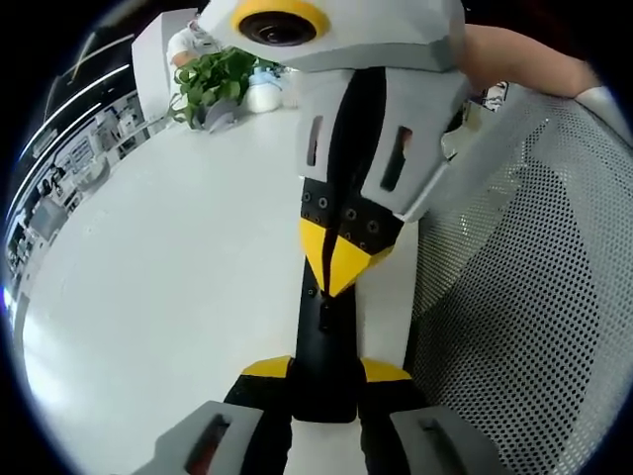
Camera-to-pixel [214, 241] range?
~192 millimetres
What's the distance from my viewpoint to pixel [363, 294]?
~155 millimetres
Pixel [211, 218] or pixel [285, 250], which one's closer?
Pixel [285, 250]
